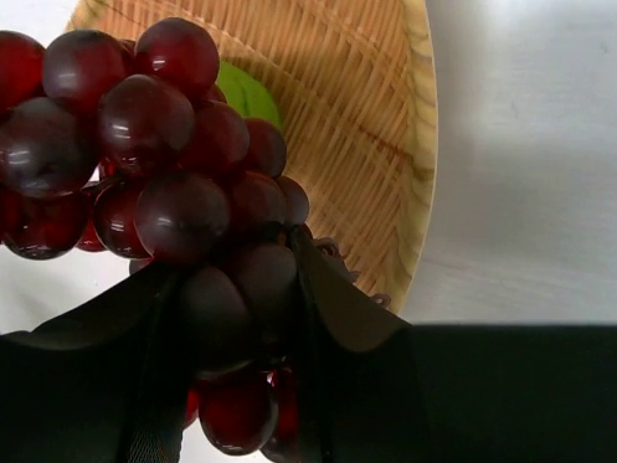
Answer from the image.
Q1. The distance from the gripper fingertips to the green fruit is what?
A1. About 0.080 m.

